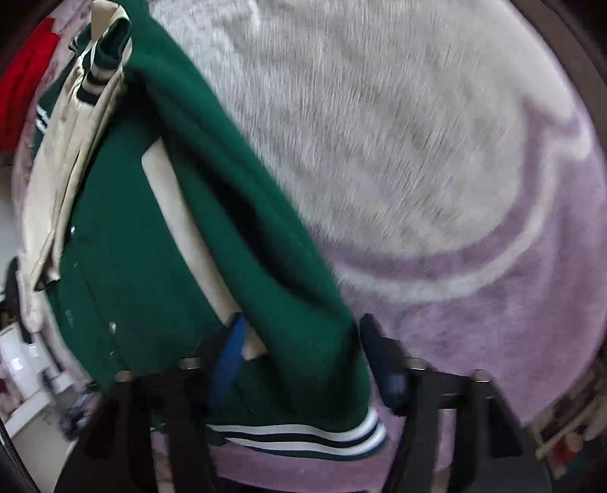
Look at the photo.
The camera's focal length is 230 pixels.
Estimate the distance between the camera and point (196,149). A rough figure will do.
Roughly 9 cm.

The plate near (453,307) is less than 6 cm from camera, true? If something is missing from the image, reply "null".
null

What depth would a depth sensor at the camera report for the jacket near (213,212)? A rough figure will do. If something is missing from the image, reply "null".
Roughly 10 cm.

